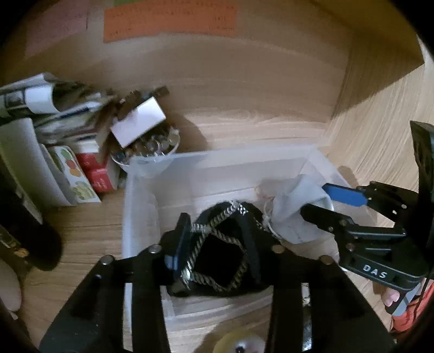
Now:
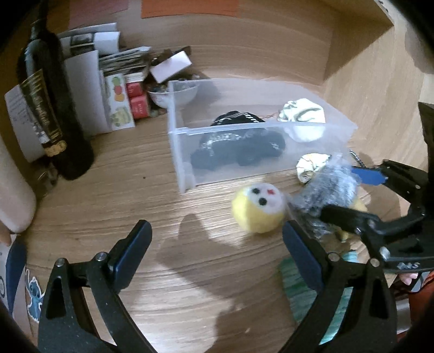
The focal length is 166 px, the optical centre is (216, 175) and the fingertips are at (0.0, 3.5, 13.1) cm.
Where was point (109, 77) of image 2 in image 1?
[56, 148]
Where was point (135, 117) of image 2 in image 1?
[99, 192]
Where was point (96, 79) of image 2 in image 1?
[39, 153]
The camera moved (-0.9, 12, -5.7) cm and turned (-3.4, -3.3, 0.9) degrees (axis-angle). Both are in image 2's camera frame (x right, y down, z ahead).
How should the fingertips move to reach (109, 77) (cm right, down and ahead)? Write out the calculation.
Same point in image 1: (56, 148)
Lens distortion: too large to triangulate
Estimated depth ≈ 18.7 cm
Right of the camera ≈ -17.1 cm
Down from the camera ≈ -15.5 cm
From the fingertips = (right, down, depth) - fingertips = (-17.1, -15.5, 18.7) - (0.0, 3.5, 13.1) = (-17.1, -19.0, 5.6) cm
Is that point where the fingertips would close? no
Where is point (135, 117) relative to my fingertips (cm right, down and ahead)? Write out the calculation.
Same point in image 1: (99, 192)
Lens distortion: too large to triangulate
Estimated depth ≈ 26.4 cm
Right of the camera ≈ -14.9 cm
Down from the camera ≈ -10.7 cm
From the fingertips = (right, down, depth) - fingertips = (-14.9, -10.7, 26.4) - (0.0, 3.5, 13.1) = (-14.9, -14.2, 13.3) cm
Is that point where the fingertips would close? no
